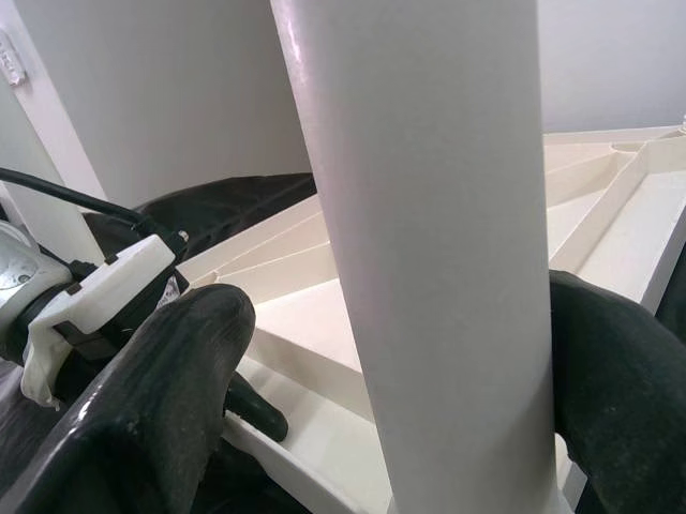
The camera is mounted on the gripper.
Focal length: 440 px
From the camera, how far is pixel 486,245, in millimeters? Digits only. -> 61
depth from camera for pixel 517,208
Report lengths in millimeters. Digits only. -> 62
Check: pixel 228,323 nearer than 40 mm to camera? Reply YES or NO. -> NO
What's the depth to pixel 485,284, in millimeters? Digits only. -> 62
